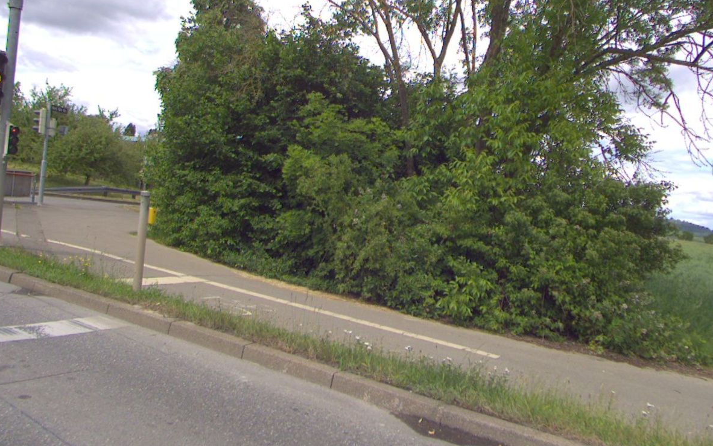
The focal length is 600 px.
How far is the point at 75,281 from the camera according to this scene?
728 centimetres

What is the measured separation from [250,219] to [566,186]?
6.43m

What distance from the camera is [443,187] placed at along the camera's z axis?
507 inches

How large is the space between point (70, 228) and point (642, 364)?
45.1ft

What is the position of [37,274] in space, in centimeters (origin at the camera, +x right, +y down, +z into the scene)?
(-407, 63, 766)

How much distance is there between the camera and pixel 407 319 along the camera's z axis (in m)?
9.92

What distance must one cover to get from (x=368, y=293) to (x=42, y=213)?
12.3 metres

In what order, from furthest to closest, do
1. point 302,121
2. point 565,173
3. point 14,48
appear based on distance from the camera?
point 302,121 → point 565,173 → point 14,48

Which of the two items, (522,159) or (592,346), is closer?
(592,346)

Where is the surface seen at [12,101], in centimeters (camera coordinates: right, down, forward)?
(-563, -192, 980)

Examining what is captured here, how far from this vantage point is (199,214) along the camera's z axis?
14150 millimetres

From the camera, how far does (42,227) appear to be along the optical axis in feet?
49.5

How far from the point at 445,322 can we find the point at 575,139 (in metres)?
3.80

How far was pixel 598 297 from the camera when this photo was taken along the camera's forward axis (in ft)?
32.9

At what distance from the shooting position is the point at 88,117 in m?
46.6

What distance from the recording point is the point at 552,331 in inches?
413

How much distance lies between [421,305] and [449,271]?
0.84 m

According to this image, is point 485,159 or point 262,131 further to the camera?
point 262,131

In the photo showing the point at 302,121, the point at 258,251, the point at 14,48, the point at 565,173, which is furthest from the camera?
the point at 302,121

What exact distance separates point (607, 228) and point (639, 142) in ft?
7.38

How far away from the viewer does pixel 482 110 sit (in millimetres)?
11545

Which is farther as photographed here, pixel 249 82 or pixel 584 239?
pixel 249 82

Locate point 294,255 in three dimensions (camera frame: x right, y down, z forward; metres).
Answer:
(-1.29, 0.65, 12.52)
